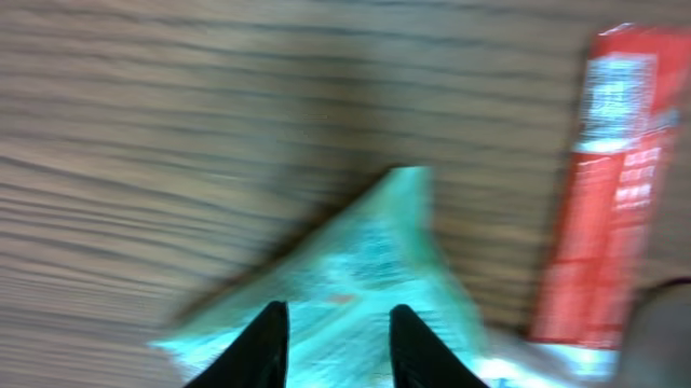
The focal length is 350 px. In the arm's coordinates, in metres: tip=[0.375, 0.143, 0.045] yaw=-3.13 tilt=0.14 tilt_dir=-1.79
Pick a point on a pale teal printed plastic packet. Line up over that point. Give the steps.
Pale teal printed plastic packet: pixel (365, 267)
Where the gripper would land: (339, 252)
Offset right in the image ≈ 0.010 m
Offset up in the image ≈ -0.005 m
Image right, in the arm's axes = (cos(yaw), sin(yaw)) = (cos(-3.13), sin(-3.13)) = (-1.000, -0.012)
Image up, in the arm's axes = (-sin(yaw), cos(yaw)) = (0.012, -1.000)
Move = offset right × image right + offset up × image up = 0.010 × (-1.000, -0.012) + (-0.005) × (0.012, -1.000) = (-0.010, 0.005) m
New position = tip + move = (0.375, 0.143) + (-0.010, 0.005) = (0.365, 0.148) m
Length of the move = √((-0.010)² + 0.005²) = 0.011 m
Lined up before the move (within 0.02 m)? 0.011 < 0.02, so yes
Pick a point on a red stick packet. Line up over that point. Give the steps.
Red stick packet: pixel (639, 55)
Where the gripper would land: (339, 252)
Offset right in the image ≈ 0.106 m
Offset up in the image ≈ 0.073 m
Image right, in the arm's axes = (cos(yaw), sin(yaw)) = (cos(-3.13), sin(-3.13)) = (-1.000, -0.012)
Image up, in the arm's axes = (-sin(yaw), cos(yaw)) = (0.012, -1.000)
Move = offset right × image right + offset up × image up = 0.106 × (-1.000, -0.012) + 0.073 × (0.012, -1.000) = (-0.105, -0.074) m
New position = tip + move = (0.375, 0.143) + (-0.105, -0.074) = (0.270, 0.069) m
Length of the move = √((-0.105)² + (-0.074)²) = 0.128 m
Lined up before the move (within 0.02 m)? 0.128 ≥ 0.02, so no
